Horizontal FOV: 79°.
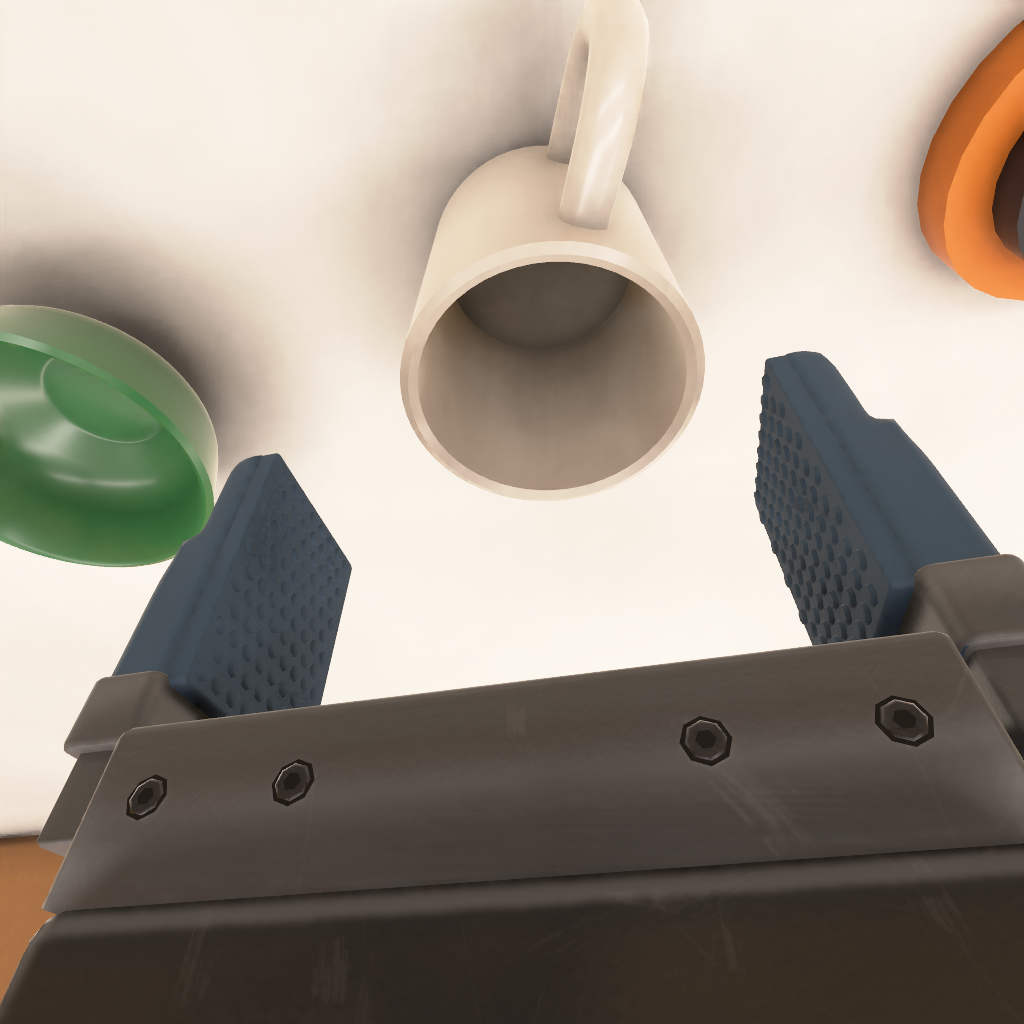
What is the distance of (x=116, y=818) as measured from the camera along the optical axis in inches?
2.67

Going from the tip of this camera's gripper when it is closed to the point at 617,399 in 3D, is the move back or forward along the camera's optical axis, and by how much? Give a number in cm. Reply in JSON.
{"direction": "forward", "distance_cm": 4.7}

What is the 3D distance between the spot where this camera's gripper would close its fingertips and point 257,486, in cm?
5.4

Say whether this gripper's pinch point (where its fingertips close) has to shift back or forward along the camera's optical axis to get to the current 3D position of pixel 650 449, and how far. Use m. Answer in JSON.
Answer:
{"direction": "forward", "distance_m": 0.024}

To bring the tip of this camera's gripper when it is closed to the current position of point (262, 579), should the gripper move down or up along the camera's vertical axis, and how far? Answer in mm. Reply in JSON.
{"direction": "down", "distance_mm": 19}

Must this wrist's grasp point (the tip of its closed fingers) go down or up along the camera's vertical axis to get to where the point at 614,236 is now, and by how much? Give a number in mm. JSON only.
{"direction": "up", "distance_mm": 49}

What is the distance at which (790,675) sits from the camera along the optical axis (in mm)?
62

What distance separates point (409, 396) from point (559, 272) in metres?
0.080

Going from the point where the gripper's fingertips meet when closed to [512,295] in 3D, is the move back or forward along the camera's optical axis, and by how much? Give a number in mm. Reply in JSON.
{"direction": "forward", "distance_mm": 68}

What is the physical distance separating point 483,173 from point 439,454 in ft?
0.256

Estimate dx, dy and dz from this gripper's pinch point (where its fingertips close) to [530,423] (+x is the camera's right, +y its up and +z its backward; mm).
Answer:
(2, 19, -53)

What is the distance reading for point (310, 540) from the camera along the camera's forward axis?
132 mm

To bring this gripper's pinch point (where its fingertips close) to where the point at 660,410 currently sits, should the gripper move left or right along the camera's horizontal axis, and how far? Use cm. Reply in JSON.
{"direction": "right", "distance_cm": 3.5}

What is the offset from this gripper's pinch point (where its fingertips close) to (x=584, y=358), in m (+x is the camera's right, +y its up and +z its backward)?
(0.021, 0.043, -0.070)

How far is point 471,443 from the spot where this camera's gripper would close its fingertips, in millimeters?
40

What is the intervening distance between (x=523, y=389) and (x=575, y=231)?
0.076 metres

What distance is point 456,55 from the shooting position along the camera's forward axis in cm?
15.9

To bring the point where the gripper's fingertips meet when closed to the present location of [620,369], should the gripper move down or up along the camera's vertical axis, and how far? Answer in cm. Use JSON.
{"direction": "up", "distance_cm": 3.5}

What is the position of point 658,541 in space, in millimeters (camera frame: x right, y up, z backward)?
(70, -14, -293)

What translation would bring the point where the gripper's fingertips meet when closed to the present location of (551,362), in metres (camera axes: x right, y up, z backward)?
(0.010, 0.043, -0.075)
